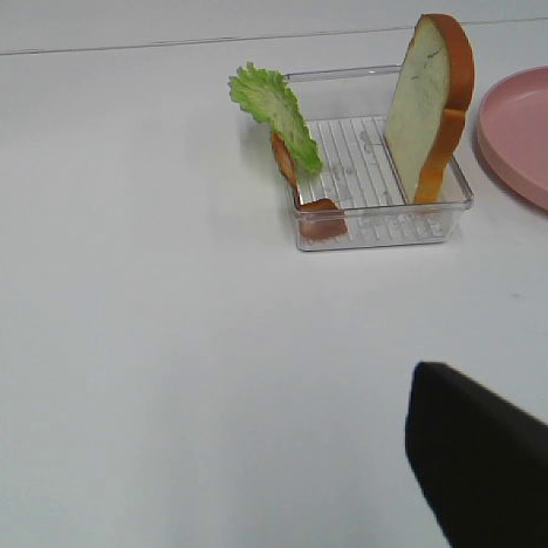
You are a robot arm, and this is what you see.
- Lateral offset direction of the bread at (431,98) relative to the TCP: left or right?
= right
- How should the TCP move vertically in its camera image, up or down, to point straight at the bread at (431,98)?
= up
- How much approach distance remains between the fingertips and the bread at (431,98) (m)? Just the number.
= 0.349
